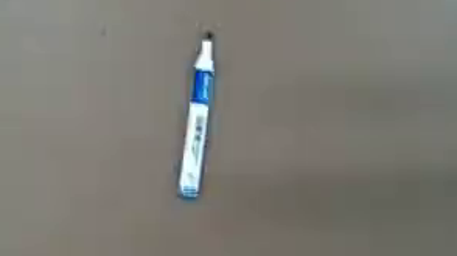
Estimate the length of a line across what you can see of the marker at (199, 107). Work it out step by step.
True span ≈ 13.6 cm
Endpoints: (187, 198), (209, 33)
Span in pixels = √((209 − 187)² + (198 − 33)²) = 166 px
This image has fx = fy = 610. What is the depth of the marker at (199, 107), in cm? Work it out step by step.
Depth = focal length × true span ÷ span in pixels = 610 × 13.6 ÷ 166 = 50.0 cm
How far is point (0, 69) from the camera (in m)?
0.50
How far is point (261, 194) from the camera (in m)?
0.51
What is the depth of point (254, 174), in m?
0.50
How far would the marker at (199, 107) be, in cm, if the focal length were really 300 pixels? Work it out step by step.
Depth = focal length × true span ÷ span in pixels = 300 × 13.6 ÷ 166 = 24.6 cm
